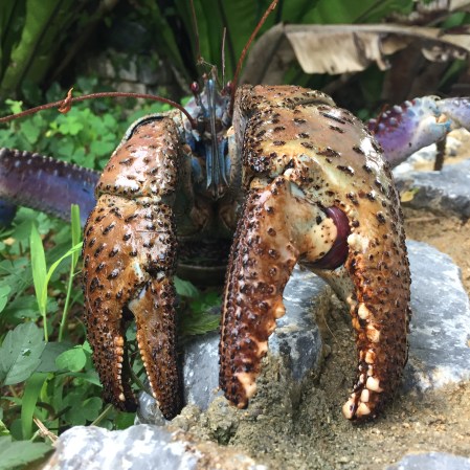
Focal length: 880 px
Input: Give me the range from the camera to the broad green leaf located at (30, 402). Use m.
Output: About 0.518 metres.
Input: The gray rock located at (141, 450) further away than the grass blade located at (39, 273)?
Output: no
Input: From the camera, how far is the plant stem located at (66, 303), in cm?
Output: 57.8 centimetres or so.
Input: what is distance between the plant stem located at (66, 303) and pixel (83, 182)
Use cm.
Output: The distance is about 13.5 centimetres.
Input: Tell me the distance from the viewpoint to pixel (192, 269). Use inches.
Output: I'd estimate 26.6 inches.
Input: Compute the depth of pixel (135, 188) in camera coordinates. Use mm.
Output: Roughly 496 millimetres from the viewpoint.
